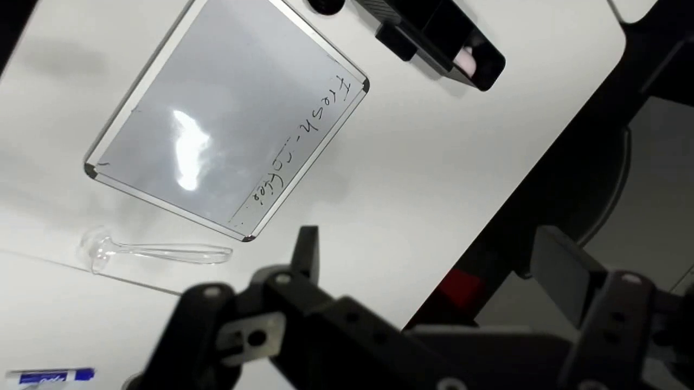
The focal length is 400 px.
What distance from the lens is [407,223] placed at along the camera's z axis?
0.85 metres

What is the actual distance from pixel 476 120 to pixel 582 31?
27.1 centimetres

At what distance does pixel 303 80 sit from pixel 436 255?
53.8 cm

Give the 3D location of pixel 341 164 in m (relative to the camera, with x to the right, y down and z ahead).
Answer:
(-0.015, -0.056, 0.714)

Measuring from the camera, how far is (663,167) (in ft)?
6.23

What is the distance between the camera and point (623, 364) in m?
0.07

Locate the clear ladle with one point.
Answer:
(158, 251)

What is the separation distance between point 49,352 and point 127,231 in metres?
0.27

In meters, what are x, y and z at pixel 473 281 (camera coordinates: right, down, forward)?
(0.868, 0.605, 2.808)

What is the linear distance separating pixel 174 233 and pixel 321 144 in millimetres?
282

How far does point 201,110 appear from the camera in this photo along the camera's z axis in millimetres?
569

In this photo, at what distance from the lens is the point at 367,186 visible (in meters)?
0.76

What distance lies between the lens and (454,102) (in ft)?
2.45

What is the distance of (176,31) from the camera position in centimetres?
51.3

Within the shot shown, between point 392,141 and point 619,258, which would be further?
point 619,258

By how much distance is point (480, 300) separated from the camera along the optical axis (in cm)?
288.6

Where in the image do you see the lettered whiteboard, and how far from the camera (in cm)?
[227,108], 58.2 cm

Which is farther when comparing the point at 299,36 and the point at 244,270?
the point at 244,270

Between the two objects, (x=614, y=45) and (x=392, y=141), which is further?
(x=614, y=45)

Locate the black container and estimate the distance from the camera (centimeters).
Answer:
(431, 47), 56.7 centimeters
